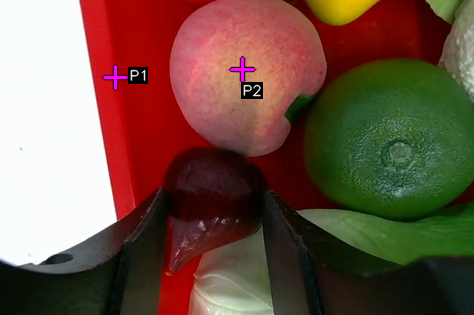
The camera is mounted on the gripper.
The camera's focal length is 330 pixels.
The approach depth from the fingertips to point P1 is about 3 cm.
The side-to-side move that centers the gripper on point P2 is 1 cm right.
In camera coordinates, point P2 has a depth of 14 cm.
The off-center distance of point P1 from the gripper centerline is 4 cm left.
